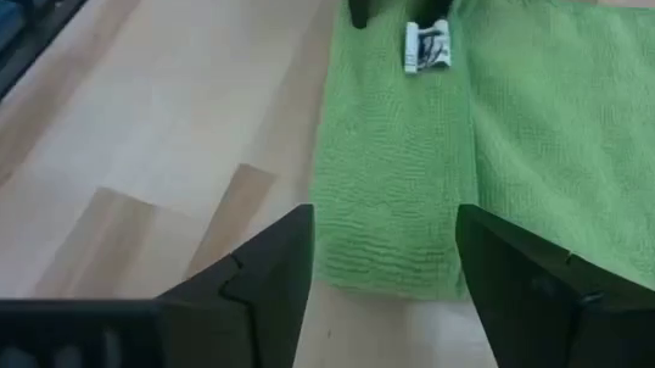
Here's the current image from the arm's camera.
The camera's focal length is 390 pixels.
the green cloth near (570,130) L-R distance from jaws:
Right 86 millimeters
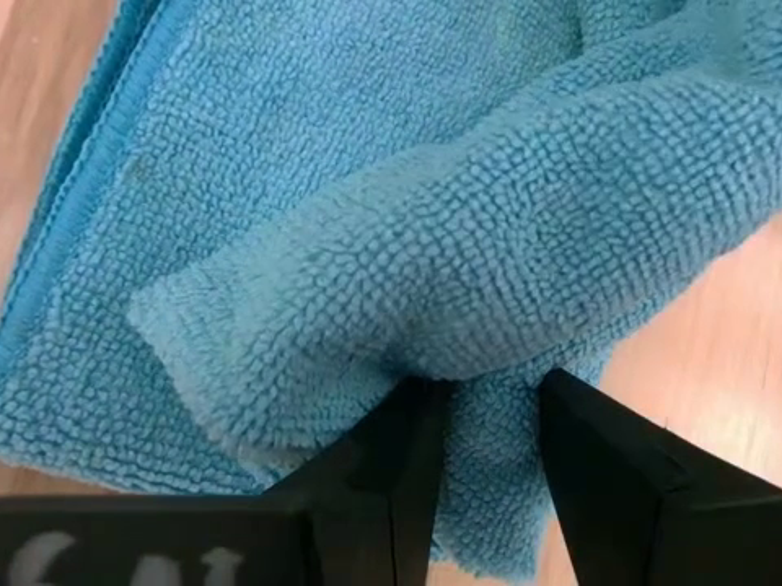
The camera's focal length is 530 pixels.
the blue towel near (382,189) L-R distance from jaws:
Left 18 millimeters
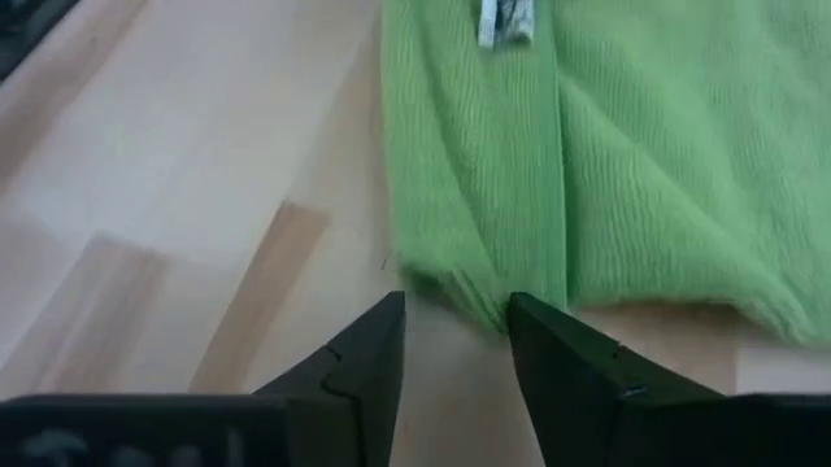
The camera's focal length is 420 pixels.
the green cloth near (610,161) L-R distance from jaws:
Right 45 millimeters
